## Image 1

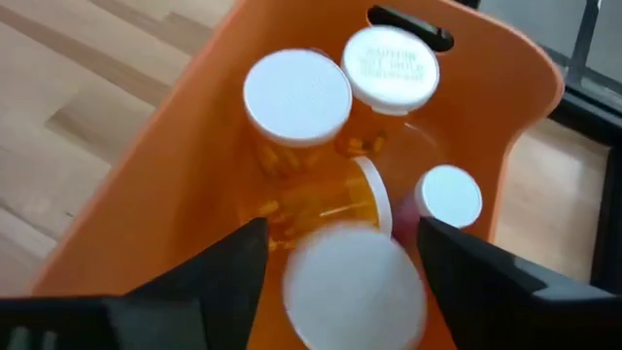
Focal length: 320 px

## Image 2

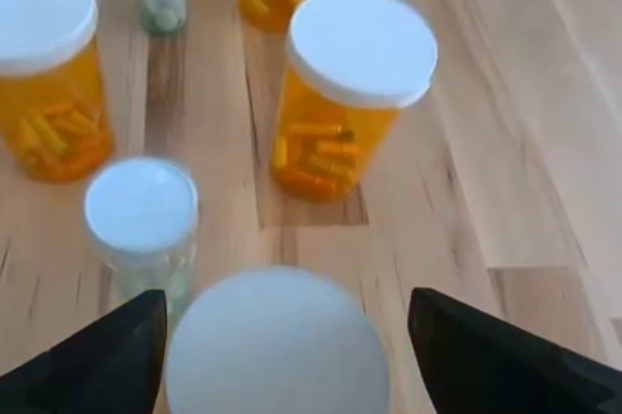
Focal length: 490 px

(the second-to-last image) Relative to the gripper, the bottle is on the right.
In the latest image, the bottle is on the left.
